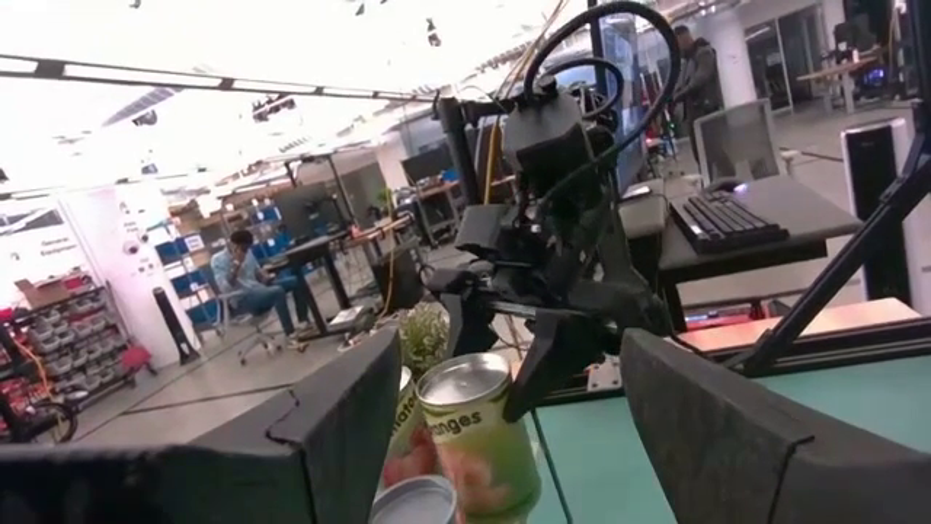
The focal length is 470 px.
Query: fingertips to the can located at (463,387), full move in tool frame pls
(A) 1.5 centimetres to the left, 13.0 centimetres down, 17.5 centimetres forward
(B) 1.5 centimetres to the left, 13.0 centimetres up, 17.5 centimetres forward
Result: A
